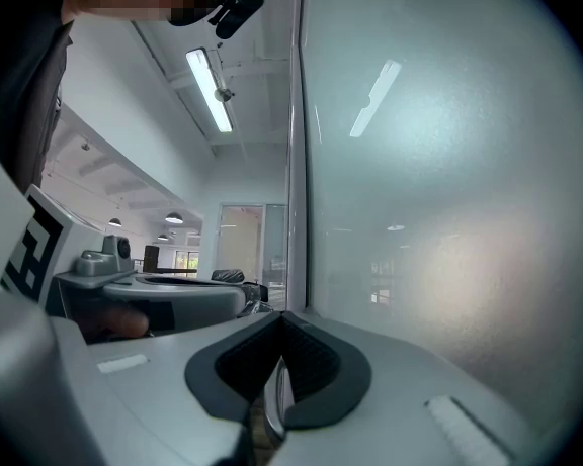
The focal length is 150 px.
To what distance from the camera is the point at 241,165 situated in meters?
3.500

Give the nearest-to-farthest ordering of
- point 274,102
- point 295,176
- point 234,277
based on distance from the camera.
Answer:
point 295,176, point 234,277, point 274,102

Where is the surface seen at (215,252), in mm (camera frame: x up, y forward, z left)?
(-414, 3086, 1661)

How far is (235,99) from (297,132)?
301.1 centimetres

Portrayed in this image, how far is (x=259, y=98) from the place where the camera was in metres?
2.203

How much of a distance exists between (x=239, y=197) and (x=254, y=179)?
56.2 centimetres

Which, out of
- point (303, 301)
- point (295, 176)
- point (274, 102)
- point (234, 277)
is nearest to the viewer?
point (303, 301)

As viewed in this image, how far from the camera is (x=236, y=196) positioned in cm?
335.3

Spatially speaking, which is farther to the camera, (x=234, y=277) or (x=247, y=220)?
(x=247, y=220)

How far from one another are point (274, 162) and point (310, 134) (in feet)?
11.492

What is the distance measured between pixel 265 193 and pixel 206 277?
2.271 metres

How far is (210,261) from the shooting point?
119.76 inches

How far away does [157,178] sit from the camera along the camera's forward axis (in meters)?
1.906

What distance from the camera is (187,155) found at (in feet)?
8.406

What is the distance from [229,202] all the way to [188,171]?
1115mm

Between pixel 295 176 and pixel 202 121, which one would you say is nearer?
pixel 295 176

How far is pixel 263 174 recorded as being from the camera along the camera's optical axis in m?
3.452

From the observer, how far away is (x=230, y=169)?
3484 millimetres

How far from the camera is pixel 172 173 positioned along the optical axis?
7.384 ft

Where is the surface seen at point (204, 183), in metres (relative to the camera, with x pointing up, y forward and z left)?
(1.235, 3.364, 2.120)

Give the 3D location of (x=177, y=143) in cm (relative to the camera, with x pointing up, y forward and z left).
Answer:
(169.9, 220.2, 210.0)

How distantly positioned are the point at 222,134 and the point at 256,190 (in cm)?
159.0

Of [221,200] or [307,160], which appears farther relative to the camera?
[221,200]
